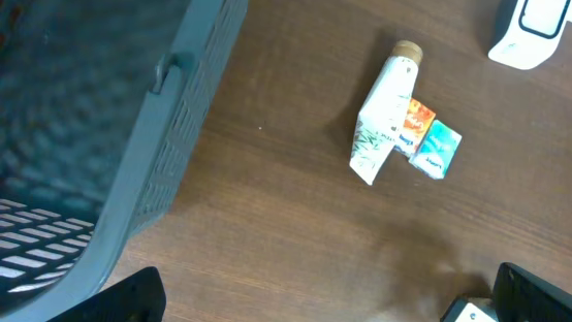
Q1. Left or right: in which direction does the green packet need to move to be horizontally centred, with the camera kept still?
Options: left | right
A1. left

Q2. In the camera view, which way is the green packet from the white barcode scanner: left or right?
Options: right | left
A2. left

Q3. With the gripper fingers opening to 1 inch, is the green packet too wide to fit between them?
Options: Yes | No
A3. Yes

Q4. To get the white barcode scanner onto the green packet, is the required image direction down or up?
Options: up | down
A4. down

